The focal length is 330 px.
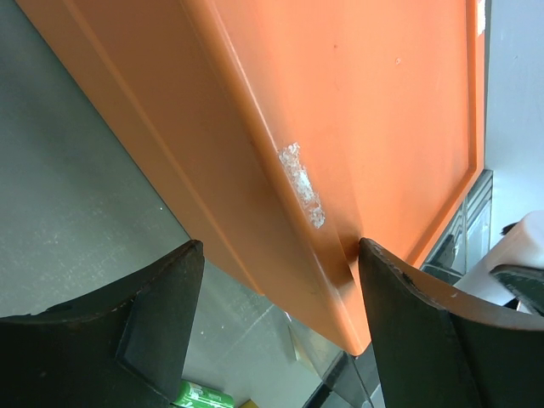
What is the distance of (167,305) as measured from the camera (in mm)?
104

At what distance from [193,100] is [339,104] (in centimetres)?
4.8

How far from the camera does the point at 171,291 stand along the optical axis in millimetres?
107

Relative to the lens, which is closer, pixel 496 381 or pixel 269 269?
pixel 496 381

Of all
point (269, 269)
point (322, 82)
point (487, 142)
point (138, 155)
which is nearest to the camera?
point (322, 82)

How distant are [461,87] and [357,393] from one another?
0.50 metres

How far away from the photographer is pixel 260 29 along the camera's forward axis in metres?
0.08

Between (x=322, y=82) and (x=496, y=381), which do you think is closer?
(x=496, y=381)

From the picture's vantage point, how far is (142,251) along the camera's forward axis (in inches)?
9.01

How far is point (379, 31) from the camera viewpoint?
120 mm

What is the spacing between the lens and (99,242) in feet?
0.68

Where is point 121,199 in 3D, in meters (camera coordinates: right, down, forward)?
(-0.099, -0.003, 0.210)

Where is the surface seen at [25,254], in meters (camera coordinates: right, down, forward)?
(-0.139, 0.028, 0.182)

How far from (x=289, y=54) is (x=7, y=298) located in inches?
7.88

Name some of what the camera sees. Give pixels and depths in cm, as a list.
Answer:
- orange box (340, 102): 11.2 cm

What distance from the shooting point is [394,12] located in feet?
0.41

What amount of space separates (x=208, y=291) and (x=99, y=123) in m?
0.15

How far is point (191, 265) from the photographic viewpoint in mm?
131
